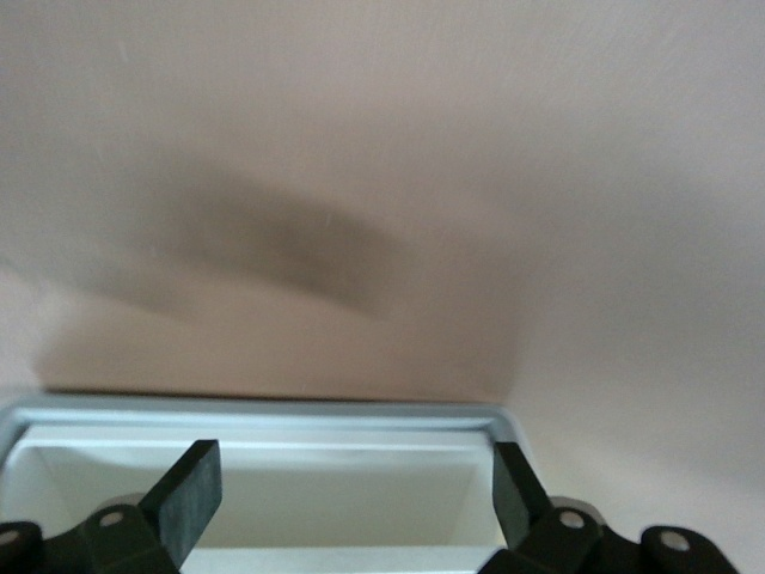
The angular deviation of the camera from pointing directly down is 35 deg.
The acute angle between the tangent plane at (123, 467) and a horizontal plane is 2 deg.
